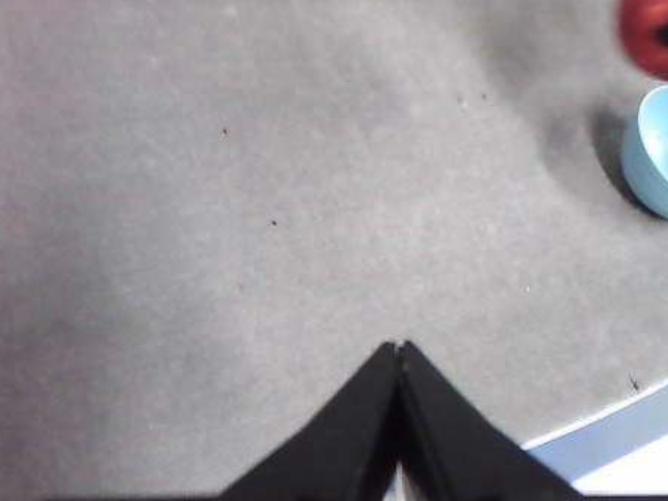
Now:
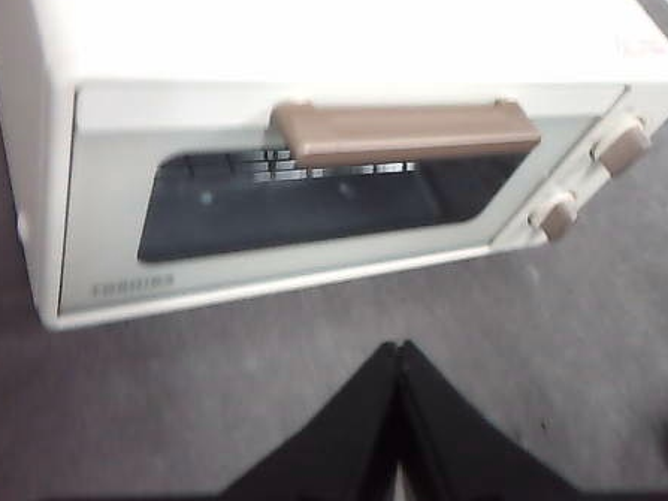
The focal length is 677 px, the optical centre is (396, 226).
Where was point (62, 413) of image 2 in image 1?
[77, 20]
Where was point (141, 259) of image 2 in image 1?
out of view
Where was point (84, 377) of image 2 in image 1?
out of view
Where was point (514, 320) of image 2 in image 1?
[471, 20]
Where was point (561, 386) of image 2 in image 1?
[505, 74]
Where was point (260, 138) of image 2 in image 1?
out of view
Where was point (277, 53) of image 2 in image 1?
out of view
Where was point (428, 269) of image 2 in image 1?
out of view
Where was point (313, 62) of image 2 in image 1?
out of view
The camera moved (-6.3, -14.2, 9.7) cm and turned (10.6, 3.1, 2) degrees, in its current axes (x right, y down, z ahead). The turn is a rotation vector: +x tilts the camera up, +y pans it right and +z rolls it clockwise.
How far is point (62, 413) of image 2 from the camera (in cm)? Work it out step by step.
Same point in image 1: (77, 20)
Lens distortion: small
With the camera's turn undone = (77, 20) rotated by (-10.6, -3.1, -2) degrees = (39, 159)
Disparity in y = 159 - 413 = -254 px
Pixels from centre = 159 - 226 = -67 px
Depth = (focal length · move down - pixels from centre · move ahead) / disparity = (677 · (-14.2) - (-67) · 9.7) / (-254) = (-9613.4 - (-649.9)) / (-254) = -8963.5 / (-254) = 35.3 cm
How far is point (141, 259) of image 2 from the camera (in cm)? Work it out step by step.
Same point in image 1: out of view, so can't triangulate
Depth ≈ 33.9 cm
